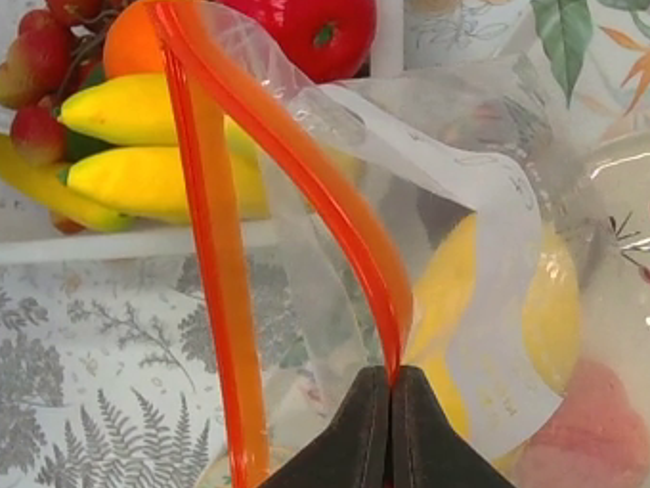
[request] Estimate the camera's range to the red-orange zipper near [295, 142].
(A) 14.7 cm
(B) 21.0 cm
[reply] A
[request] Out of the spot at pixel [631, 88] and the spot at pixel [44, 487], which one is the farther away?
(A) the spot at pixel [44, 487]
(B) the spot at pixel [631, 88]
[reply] A
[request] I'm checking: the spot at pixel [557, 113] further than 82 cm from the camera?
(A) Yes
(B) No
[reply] B
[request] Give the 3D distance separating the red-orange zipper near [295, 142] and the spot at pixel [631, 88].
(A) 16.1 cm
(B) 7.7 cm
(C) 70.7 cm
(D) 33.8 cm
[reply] D
